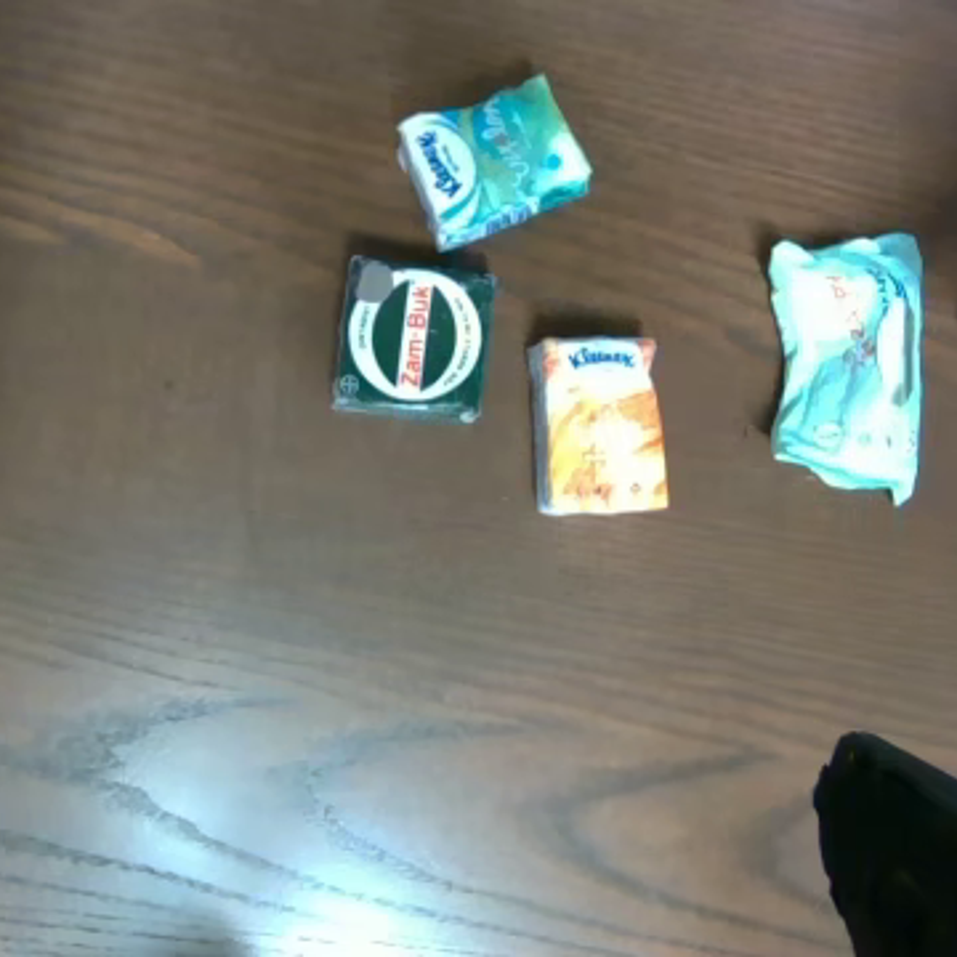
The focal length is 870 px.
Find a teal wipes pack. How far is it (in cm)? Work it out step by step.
Location: (846, 288)
Edge pixels: (845, 243), (845, 487)
Size in the image = 487 − 243 = 244 px
Physical size ≈ 11.1 cm
Distance from the camera = focal length × physical size ÷ size in the image = 870 × 11.1 ÷ 244 = 39.6 cm
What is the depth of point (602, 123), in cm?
40.0
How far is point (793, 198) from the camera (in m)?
0.407
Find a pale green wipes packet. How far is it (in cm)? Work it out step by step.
Location: (490, 158)
Edge pixels: (418, 190), (567, 126)
Size in the image = √((567 − 418)² + (190 − 126)²) = 162 px
Physical size ≈ 6.9 cm
Distance from the camera = focal length × physical size ÷ size in the image = 870 × 6.9 ÷ 162 = 37.1 cm
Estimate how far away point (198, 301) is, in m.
0.377
